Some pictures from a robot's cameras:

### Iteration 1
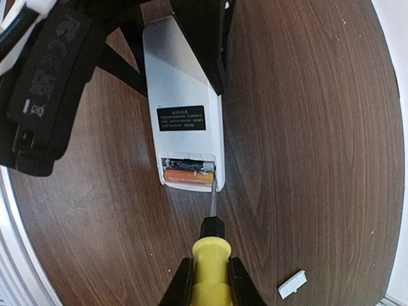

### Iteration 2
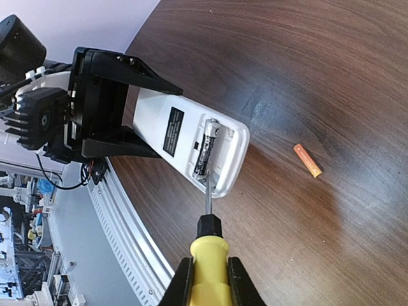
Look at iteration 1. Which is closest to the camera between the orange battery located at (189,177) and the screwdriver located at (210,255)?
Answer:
The screwdriver
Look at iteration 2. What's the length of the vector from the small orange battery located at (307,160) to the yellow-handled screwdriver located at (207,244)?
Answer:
17.2 cm
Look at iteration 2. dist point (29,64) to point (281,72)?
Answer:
30.2 cm
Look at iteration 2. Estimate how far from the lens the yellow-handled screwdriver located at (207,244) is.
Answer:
9.1 cm
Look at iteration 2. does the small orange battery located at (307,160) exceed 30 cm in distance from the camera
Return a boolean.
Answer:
False
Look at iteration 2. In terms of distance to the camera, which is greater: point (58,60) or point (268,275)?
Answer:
Point (58,60)
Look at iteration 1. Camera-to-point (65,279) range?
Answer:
18.8 cm
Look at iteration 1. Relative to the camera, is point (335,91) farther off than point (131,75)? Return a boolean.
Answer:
True
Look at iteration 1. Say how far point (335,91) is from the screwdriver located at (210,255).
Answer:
30.9 cm
